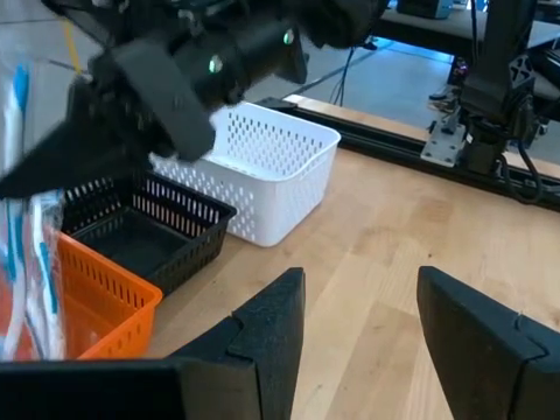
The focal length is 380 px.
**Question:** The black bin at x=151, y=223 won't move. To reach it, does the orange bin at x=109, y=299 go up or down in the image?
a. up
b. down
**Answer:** a. up

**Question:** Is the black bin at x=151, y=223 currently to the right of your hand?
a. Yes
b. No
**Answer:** b. No

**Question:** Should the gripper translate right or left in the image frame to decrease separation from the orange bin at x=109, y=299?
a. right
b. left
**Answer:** b. left

